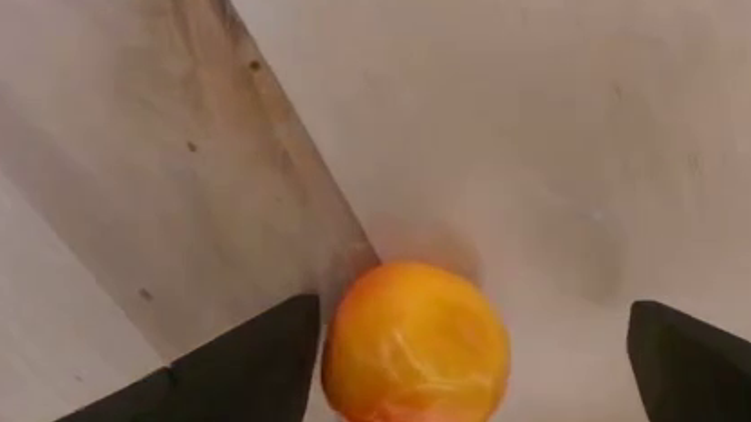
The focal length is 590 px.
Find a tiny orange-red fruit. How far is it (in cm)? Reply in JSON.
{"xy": [417, 339], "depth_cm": 9.1}
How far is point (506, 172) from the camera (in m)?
0.103
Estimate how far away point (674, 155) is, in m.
0.104
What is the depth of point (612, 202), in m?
0.107
